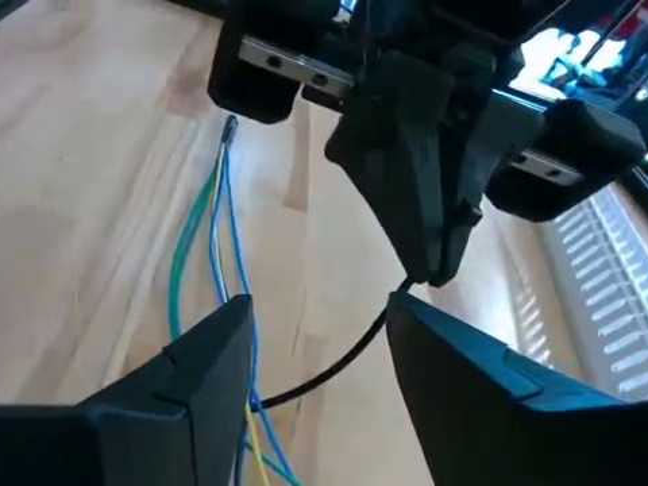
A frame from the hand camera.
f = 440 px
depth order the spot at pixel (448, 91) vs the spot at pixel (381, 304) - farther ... The spot at pixel (381, 304).
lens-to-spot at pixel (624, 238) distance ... 36cm.
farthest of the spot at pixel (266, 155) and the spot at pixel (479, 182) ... The spot at pixel (266, 155).
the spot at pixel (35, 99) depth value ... 31cm.
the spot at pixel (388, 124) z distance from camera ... 16cm.
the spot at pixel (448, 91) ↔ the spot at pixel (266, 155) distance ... 22cm.
